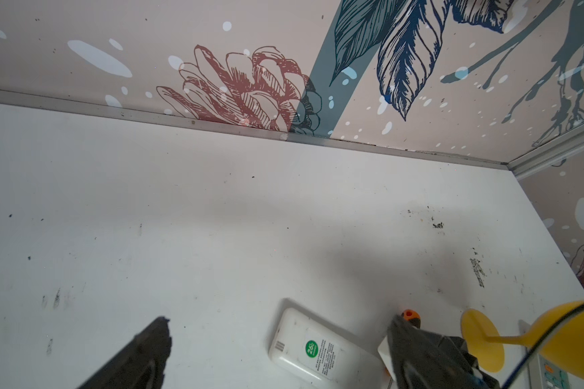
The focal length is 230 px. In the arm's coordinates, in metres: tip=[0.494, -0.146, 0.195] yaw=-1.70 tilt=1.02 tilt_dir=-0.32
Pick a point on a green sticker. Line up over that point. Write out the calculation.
Green sticker: pixel (311, 346)
Going straight down, the gripper lands at: (224, 335)
Gap right in the image ≈ 0.093 m
Gap up in the image ≈ -0.011 m
Image right, in the arm's axes = (cos(yaw), sin(yaw)) = (cos(-1.70), sin(-1.70)) = (-0.129, -0.992)
Image up, in the arm's axes = (-sin(yaw), cos(yaw)) = (0.992, -0.129)
Move = gap right * image right + gap up * image up = 0.093 * (-0.129, -0.992) + (-0.011) * (0.992, -0.129) = (-0.023, -0.091) m
Goal = tip + move = (0.494, -0.146) + (-0.023, -0.091) = (0.471, -0.237) m
Length of the move = sqrt((-0.023)^2 + (-0.091)^2) = 0.094 m
Lined up before the move (within 0.02 m)? 0.094 >= 0.02, so no
